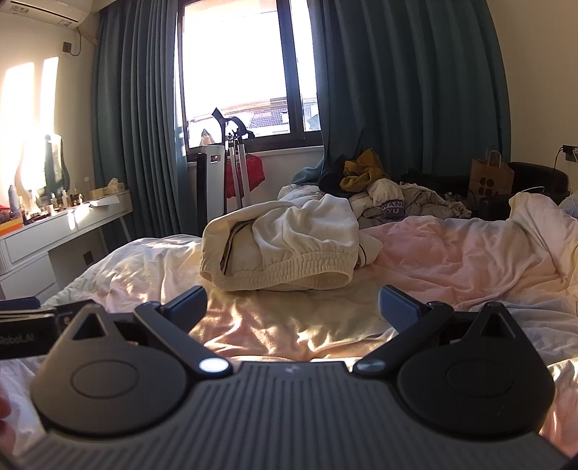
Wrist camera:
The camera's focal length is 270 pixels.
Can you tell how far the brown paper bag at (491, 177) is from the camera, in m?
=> 1.3 m
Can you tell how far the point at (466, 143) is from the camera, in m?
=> 1.5 m
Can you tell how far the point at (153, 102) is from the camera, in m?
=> 1.6 m
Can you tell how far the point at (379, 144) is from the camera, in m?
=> 1.6 m
